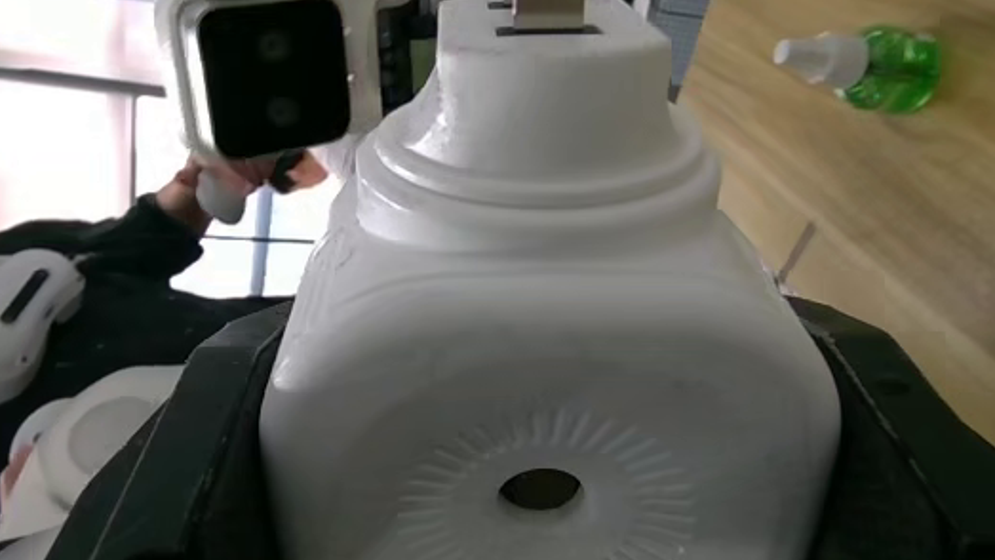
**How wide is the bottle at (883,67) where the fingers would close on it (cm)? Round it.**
about 4 centimetres

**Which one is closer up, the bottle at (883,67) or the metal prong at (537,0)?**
the metal prong

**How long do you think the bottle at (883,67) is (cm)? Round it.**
about 9 centimetres

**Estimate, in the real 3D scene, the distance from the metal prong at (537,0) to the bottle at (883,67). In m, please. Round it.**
about 0.39 metres

